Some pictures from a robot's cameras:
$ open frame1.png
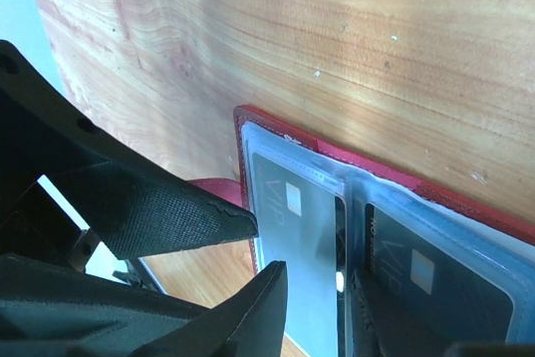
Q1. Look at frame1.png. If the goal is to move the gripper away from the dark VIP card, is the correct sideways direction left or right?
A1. Left.

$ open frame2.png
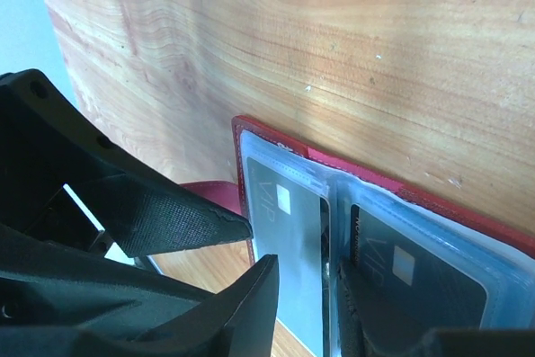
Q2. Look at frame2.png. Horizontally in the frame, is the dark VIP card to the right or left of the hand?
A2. Right.

